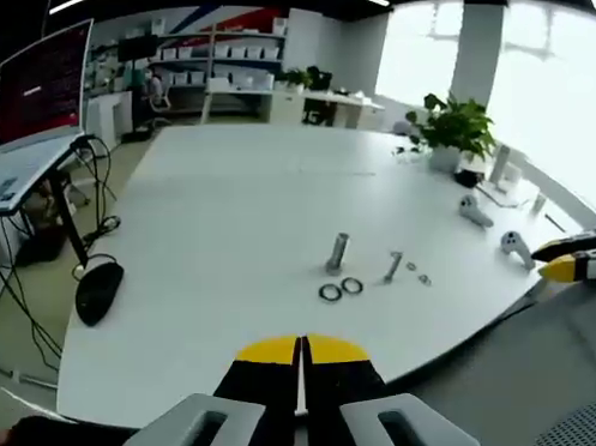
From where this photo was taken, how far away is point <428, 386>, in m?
about 0.24 metres

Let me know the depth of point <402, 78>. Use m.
about 3.24 metres

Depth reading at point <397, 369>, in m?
about 0.26 metres

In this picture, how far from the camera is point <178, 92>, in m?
about 4.43 metres

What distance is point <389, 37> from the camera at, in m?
about 3.33 metres

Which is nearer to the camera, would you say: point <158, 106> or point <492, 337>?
point <492, 337>

